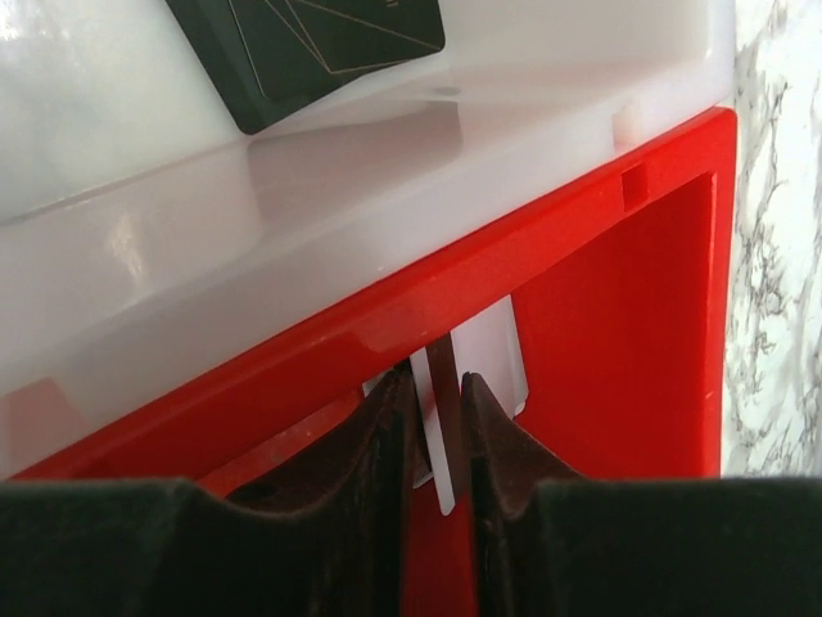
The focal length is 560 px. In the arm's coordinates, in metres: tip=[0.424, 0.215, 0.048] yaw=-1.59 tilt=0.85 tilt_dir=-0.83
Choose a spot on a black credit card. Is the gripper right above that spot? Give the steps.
Black credit card: at (281, 48)
Where the gripper would land: (383, 351)
Gap right in the image ≈ -0.024 m
Gap up in the image ≈ 0.082 m
Image right, in the arm's axes = (cos(yaw), sin(yaw)) = (cos(-1.59), sin(-1.59)) = (-0.019, -1.000)
Image up, in the arm's axes = (-sin(yaw), cos(yaw)) = (1.000, -0.019)
Move = gap right × image right + gap up × image up = -0.024 × (-0.019, -1.000) + 0.082 × (1.000, -0.019) = (0.082, 0.022) m
Target = tip + move = (0.424, 0.215) + (0.082, 0.022) = (0.506, 0.237) m
Distance to move = √(0.082² + 0.022²) = 0.085 m
Lined up (within 0.02 m)? 0.085 ≥ 0.02, so no
